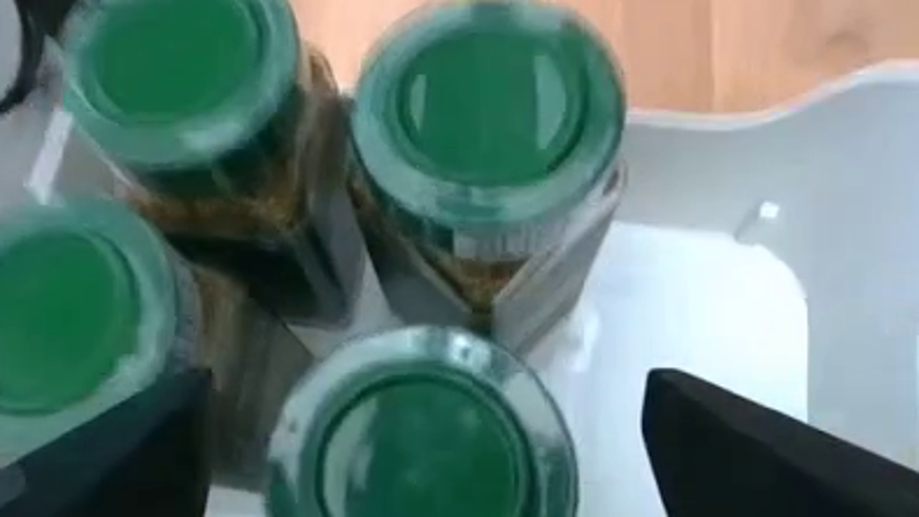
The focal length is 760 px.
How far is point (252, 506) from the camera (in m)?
0.210
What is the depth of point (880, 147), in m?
0.161
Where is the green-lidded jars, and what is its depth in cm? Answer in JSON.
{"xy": [417, 462], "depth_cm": 10.3}
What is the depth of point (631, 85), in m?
0.241
